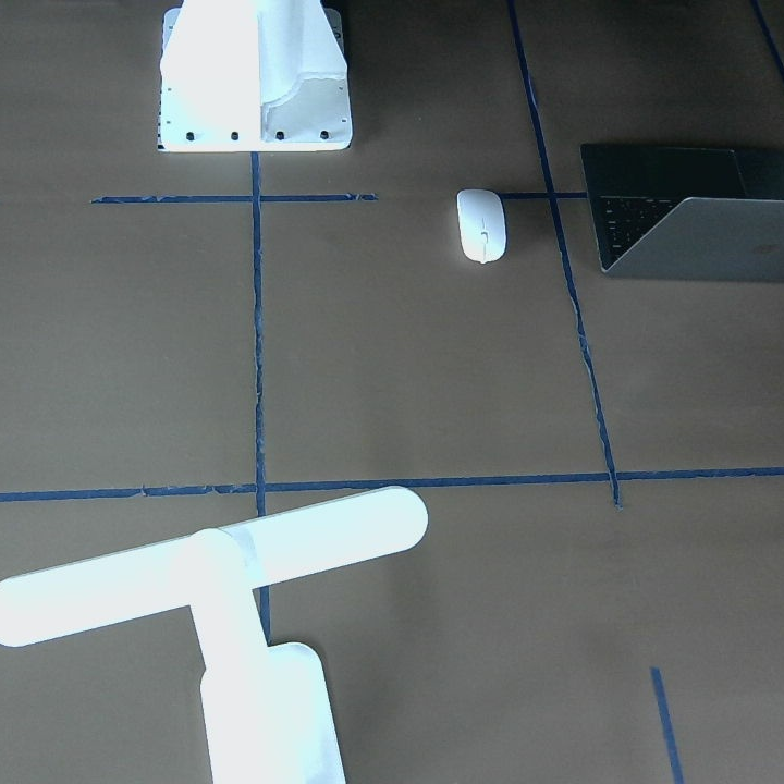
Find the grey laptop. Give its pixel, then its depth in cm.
(682, 213), 78.0 cm
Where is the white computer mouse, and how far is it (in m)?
(480, 212), 0.975 m
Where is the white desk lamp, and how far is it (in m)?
(267, 712), 0.420 m
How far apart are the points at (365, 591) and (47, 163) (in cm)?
69.7
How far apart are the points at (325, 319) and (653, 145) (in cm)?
55.3
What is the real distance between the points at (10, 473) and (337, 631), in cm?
39.5
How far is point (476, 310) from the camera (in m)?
0.943
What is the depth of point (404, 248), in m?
0.975
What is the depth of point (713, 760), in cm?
74.4
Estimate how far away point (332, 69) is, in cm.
106.4
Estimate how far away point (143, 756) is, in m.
0.722
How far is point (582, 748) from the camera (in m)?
0.742
